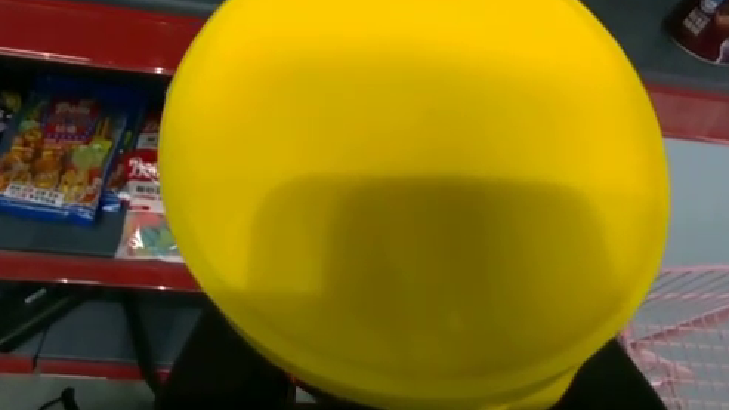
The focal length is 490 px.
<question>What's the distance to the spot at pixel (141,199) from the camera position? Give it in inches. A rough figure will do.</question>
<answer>Roughly 26 in from the viewpoint.</answer>
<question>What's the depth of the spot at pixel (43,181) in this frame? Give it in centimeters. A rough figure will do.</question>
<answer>Roughly 65 cm.</answer>
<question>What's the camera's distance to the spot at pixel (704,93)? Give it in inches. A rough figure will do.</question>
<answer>It's roughly 16 in from the lens.</answer>
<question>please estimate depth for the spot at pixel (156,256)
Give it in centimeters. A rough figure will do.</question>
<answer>66 cm from the camera.</answer>
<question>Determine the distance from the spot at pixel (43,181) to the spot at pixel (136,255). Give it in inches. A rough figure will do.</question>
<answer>roughly 7 in</answer>
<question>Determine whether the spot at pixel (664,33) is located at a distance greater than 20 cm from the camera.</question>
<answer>yes</answer>
